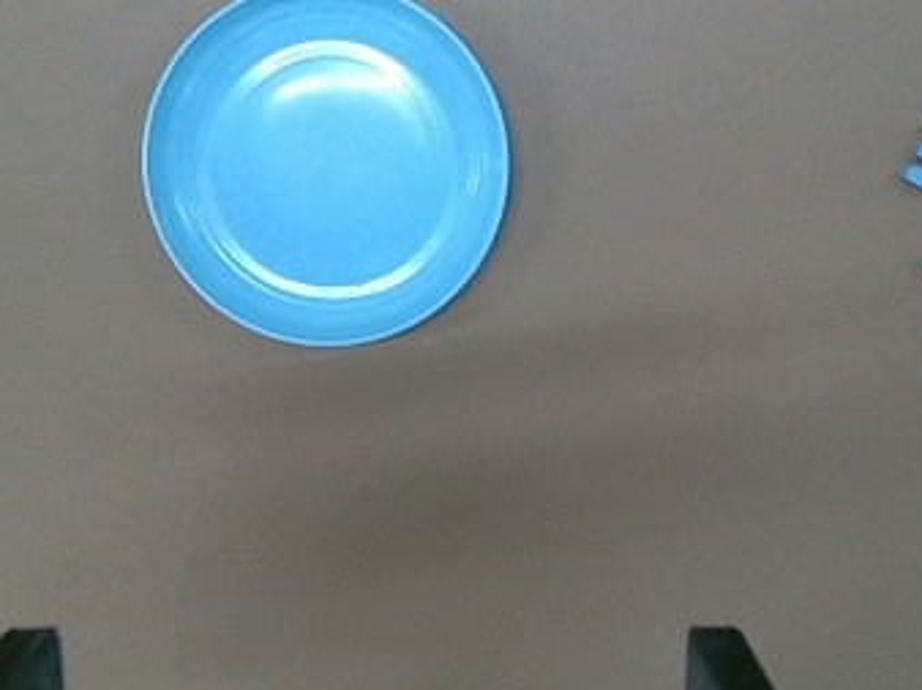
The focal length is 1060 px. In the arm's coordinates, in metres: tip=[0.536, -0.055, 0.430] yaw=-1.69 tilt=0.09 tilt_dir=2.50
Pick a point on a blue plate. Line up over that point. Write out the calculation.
Blue plate: at (323, 165)
Going straight down, the gripper lands at: (462, 235)
Offset right in the picture ≈ -0.076 m
Offset up in the picture ≈ 0.039 m
Picture right, in the arm's axes = (cos(yaw), sin(yaw)) = (cos(-1.69), sin(-1.69)) = (-0.119, -0.993)
Picture up, in the arm's axes = (-sin(yaw), cos(yaw)) = (0.993, -0.119)
Move = offset right × picture right + offset up × picture up = -0.076 × (-0.119, -0.993) + 0.039 × (0.993, -0.119) = (0.048, 0.071) m
Goal = tip + move = (0.536, -0.055) + (0.048, 0.071) = (0.584, 0.016) m
Distance to move = √(0.048² + 0.071²) = 0.086 m
Lined up before the move (within 0.02 m)? 0.086 ≥ 0.02, so no
